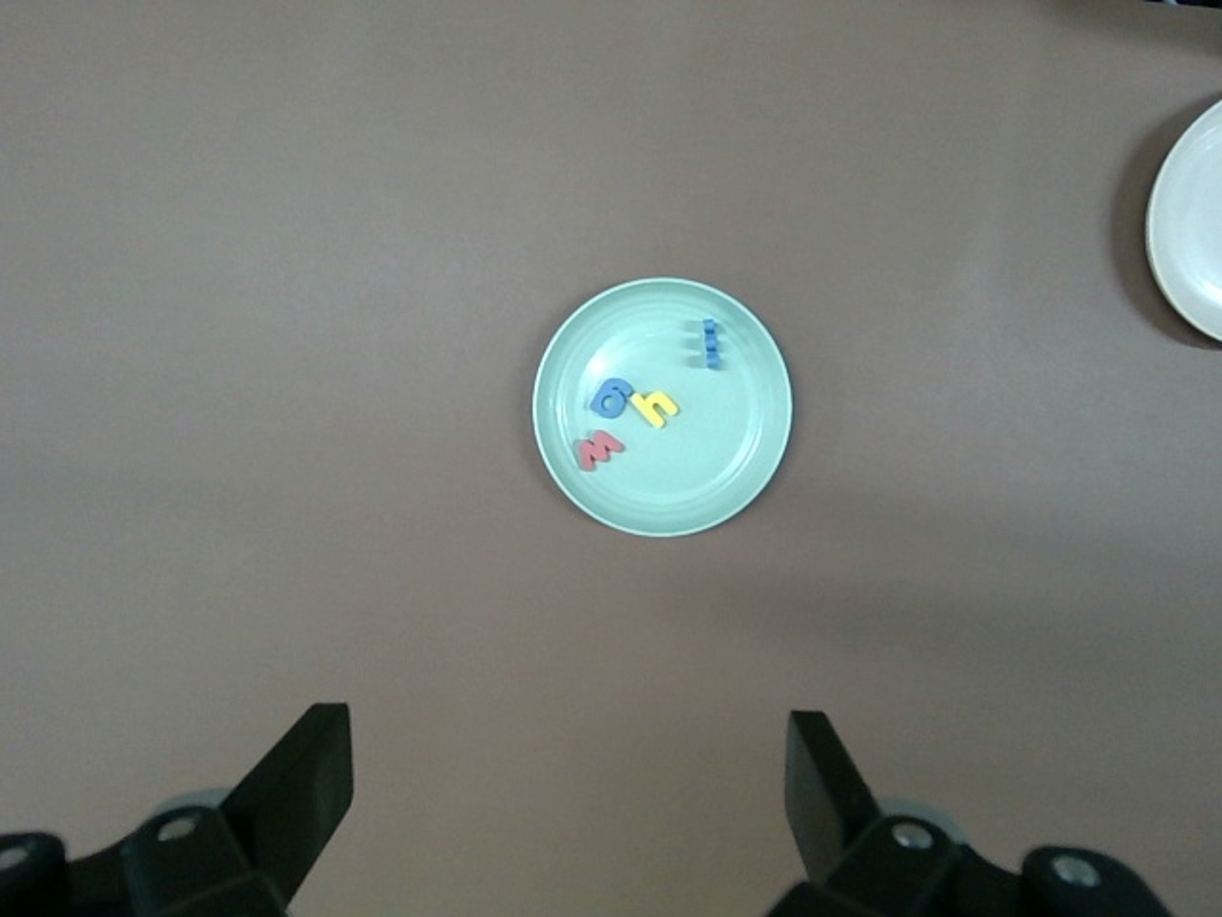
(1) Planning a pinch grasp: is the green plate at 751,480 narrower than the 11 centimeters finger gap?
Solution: no
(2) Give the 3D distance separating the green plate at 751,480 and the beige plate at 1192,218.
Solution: Measured point to point, the green plate at 751,480 and the beige plate at 1192,218 are 39.4 centimeters apart.
